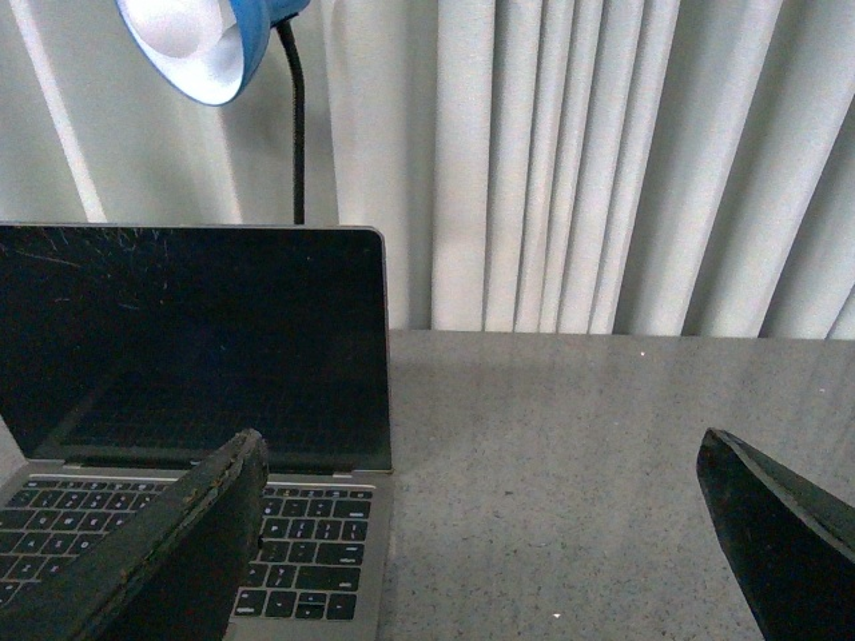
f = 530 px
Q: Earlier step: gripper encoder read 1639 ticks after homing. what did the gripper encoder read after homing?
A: The gripper encoder read 1639 ticks after homing.
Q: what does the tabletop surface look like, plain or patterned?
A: The tabletop is speckled with small dark and light flecks.
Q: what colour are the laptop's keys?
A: The laptop's keys are black.
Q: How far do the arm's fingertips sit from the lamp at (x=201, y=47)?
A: Roughly 354 millimeters.
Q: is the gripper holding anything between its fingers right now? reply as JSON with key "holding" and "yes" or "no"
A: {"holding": "no"}
